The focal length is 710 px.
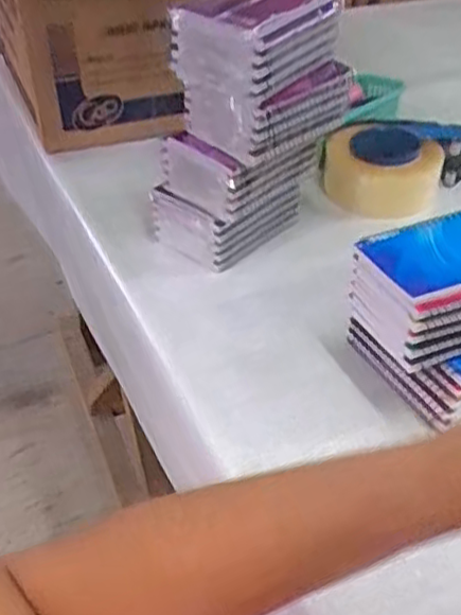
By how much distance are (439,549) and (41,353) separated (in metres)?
1.27

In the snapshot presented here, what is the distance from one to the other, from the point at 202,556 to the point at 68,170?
662 mm

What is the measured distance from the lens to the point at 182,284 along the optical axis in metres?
0.68

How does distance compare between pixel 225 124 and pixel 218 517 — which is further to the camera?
pixel 225 124

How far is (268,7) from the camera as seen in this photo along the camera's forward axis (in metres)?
0.55

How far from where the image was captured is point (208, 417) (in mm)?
585

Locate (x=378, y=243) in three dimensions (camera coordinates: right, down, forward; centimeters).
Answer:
(11.0, -4.8, 52.6)

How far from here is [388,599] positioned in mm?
420

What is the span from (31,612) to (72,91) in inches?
25.68

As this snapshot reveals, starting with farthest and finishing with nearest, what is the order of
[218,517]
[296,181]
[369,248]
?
1. [296,181]
2. [369,248]
3. [218,517]

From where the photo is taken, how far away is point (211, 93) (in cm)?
59.7

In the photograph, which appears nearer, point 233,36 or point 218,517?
point 218,517

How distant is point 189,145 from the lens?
62.4 cm

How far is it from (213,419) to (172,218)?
211 mm

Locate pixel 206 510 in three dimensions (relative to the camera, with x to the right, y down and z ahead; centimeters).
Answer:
(-1.0, 7.9, 27.2)

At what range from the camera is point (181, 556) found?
266 mm

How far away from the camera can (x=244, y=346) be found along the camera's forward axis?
0.60 metres

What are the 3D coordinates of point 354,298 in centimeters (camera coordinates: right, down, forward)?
(9.7, -0.7, 55.0)

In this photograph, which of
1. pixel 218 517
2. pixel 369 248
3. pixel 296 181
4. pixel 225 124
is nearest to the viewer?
pixel 218 517

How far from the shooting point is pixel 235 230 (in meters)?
0.66

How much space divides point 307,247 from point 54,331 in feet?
3.41

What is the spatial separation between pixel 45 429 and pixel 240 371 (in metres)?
1.03

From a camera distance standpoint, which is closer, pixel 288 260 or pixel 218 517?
pixel 218 517
